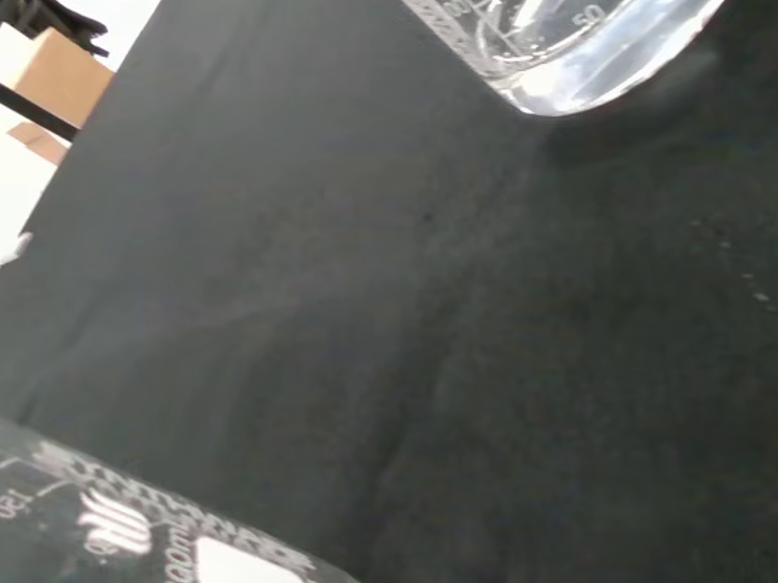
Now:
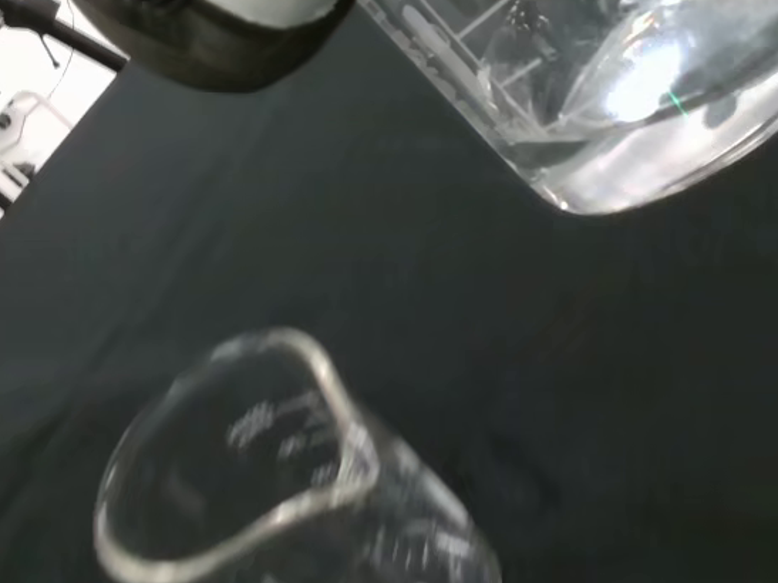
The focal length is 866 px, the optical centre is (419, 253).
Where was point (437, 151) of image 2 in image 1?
out of view
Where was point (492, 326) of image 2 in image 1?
[464, 235]
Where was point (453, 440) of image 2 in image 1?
[390, 435]
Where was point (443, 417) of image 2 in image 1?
[383, 395]
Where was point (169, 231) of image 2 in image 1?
[165, 165]
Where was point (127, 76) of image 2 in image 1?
out of view
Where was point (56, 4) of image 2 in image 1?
out of view
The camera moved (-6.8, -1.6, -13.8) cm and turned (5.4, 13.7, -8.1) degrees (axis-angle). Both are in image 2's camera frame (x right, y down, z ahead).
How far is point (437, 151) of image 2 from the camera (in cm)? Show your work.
In image 1: out of view, so can't triangulate
Depth by eye ≈ 44.7 cm
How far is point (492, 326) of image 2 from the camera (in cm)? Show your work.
In image 1: (464, 235)
Lens distortion: small
Corrected for the turn = (464, 235) rotated by (-5.4, -13.7, 8.1) degrees = (252, 309)
Shift in x = 252 - 492 = -240 px
Pixels from centre = 252 - 419 = -167 px
Depth = (focal length × move right - pixels from centre × move ahead) / shift = (866 × (-6.8) - (-167) × (-13.8)) / (-240) = (-5888.8 - 2304.6) / (-240) = -8193.4 / (-240) = 34.1 cm
